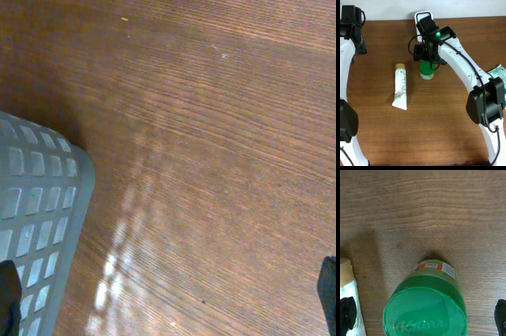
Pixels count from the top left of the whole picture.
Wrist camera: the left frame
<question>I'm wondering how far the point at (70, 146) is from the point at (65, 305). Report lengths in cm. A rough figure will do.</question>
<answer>roughly 19 cm</answer>
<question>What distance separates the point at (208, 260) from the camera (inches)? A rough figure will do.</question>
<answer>Close to 11 in.</answer>
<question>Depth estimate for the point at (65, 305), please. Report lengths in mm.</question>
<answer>Its depth is about 358 mm.</answer>
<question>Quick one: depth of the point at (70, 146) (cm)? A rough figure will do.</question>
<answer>Depth: 32 cm.</answer>
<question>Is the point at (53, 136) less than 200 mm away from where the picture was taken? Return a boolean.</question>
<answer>False</answer>
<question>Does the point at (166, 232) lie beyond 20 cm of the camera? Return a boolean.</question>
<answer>True</answer>
